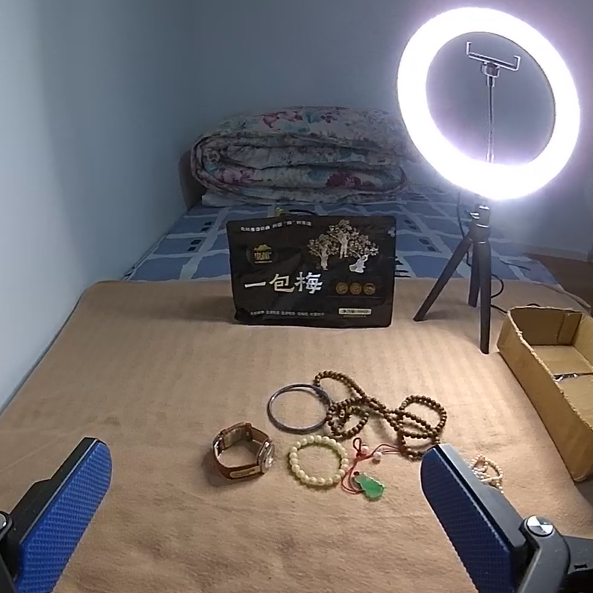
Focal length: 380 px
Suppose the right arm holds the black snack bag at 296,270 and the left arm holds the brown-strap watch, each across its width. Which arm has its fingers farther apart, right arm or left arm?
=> right arm
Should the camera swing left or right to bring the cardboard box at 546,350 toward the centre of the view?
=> right
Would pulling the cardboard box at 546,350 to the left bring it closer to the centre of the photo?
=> yes
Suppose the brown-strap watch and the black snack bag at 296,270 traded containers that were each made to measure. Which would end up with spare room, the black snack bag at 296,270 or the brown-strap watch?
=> the brown-strap watch
